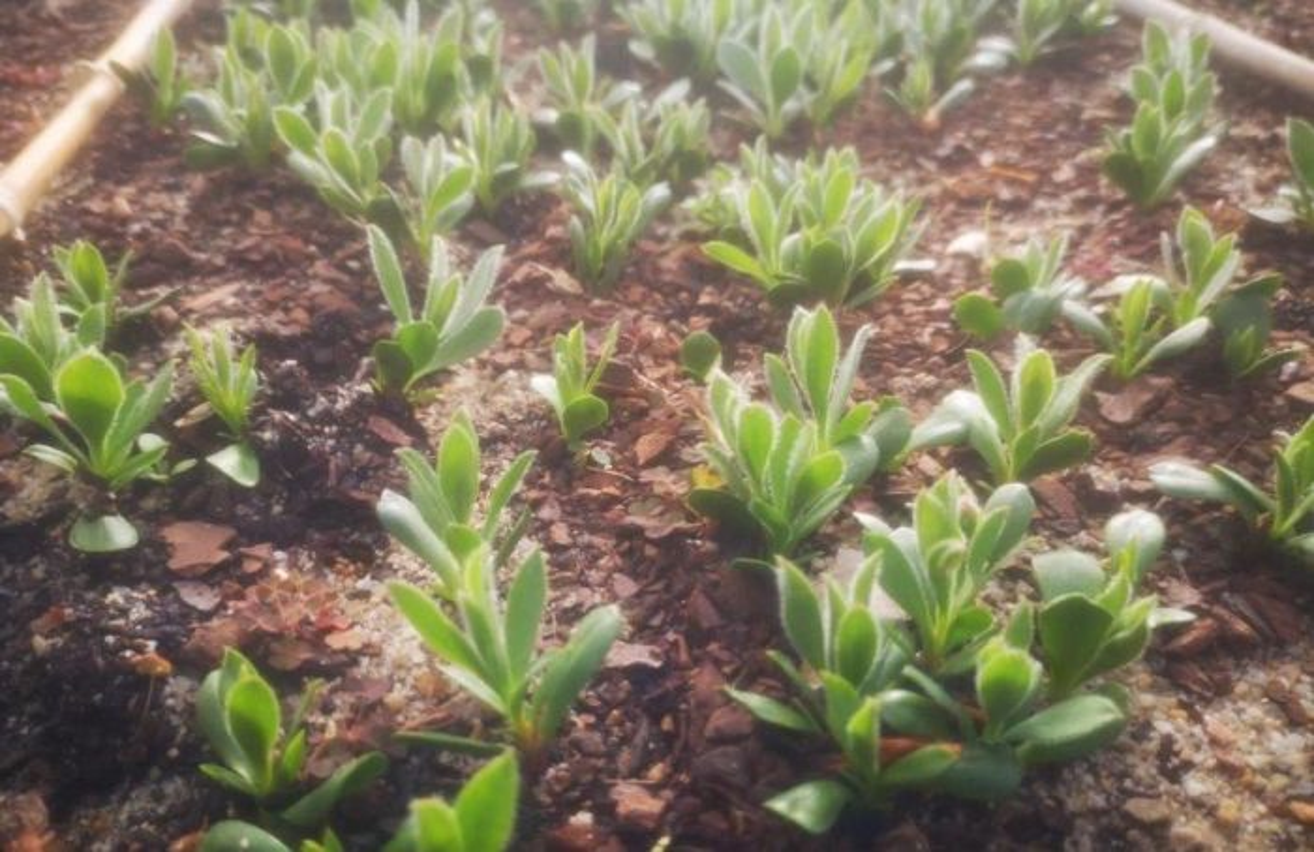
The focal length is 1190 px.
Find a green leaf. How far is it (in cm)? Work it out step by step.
Pixel: (1069, 729)
Edges: (1010, 742), (1123, 712)
Span in the image = sqrt((1123 - 1010)^2 + (742 - 712)^2) = 117 px
Physical span: about 3.9 cm
Distance from the camera = focal length * physical span / span in the image = 1190 * 3.9 / 117 = 39.7 cm
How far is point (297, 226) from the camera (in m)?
0.663
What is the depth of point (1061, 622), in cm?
40.3
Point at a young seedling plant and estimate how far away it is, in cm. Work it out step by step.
Pixel: (1016, 415)
Edges: (913, 436), (1106, 365)
Span in the image = sqrt((1106 - 913)^2 + (436 - 365)^2) = 206 px
Physical span: about 8.7 cm
Distance from the camera = focal length * physical span / span in the image = 1190 * 8.7 / 206 = 50.3 cm
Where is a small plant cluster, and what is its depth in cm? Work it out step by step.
Pixel: (954, 657)
Edges: (763, 721), (1161, 548)
Span in the image = sqrt((1161 - 763)^2 + (721 - 548)^2) = 434 px
Physical span: about 15.1 cm
Distance from the camera = focal length * physical span / span in the image = 1190 * 15.1 / 434 = 41.4 cm
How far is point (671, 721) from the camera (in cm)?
44.5
